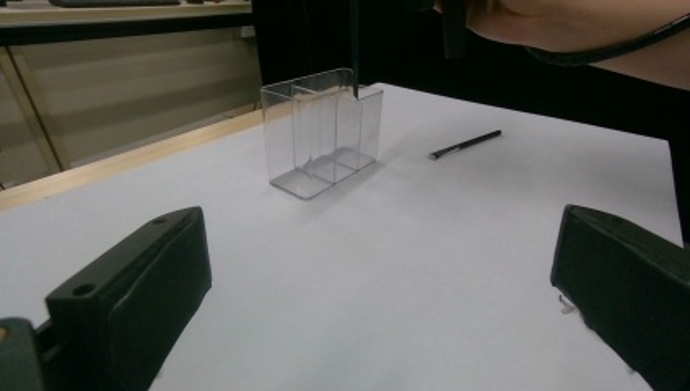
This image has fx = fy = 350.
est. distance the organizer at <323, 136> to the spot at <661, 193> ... 37.9 centimeters.
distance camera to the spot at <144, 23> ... 100.4 centimeters.
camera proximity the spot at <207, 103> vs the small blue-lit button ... No small blue-lit button visible.
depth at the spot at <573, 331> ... 22.6 centimeters.
